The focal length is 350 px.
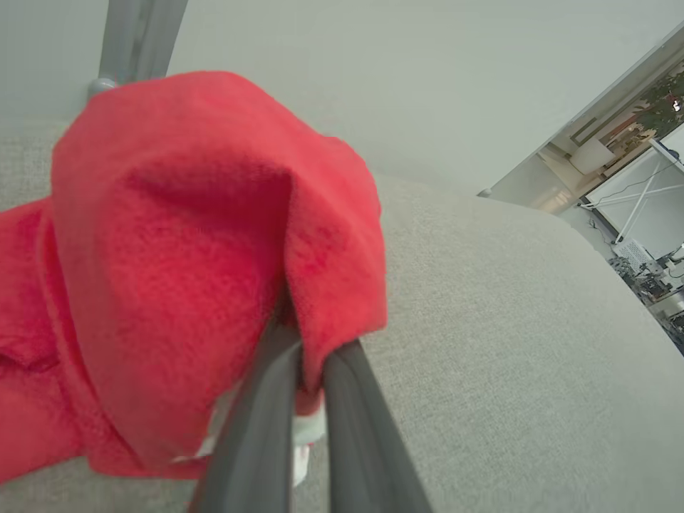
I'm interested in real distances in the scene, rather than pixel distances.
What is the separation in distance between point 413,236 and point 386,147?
492 millimetres

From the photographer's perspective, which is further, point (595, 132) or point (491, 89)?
point (595, 132)

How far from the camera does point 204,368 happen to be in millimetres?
82

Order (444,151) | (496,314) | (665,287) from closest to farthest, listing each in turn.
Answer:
(496,314) < (444,151) < (665,287)

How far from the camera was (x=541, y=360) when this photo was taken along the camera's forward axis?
30.6cm

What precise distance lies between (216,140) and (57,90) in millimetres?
489

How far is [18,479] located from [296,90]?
1.854ft

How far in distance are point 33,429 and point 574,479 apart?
30.3 cm

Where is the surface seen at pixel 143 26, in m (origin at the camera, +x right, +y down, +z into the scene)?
(-0.237, -0.277, 0.385)

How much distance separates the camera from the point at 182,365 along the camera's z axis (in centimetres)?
8.2

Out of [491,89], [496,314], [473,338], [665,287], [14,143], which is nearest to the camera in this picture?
[14,143]

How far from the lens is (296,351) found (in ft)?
0.246

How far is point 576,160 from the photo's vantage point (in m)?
3.817

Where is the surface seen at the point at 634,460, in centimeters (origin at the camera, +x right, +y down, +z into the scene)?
(23.7, 16.6, 30.2)

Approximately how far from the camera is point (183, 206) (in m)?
0.081

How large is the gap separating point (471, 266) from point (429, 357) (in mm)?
139

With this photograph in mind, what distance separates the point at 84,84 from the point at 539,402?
586 mm

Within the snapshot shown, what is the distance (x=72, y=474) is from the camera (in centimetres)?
10.4

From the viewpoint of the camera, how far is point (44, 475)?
10.0 centimetres

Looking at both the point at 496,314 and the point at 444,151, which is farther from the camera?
the point at 444,151

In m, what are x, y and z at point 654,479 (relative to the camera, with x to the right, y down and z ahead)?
(0.257, 0.184, 0.304)

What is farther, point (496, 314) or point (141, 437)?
point (496, 314)

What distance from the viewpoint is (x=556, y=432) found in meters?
0.259
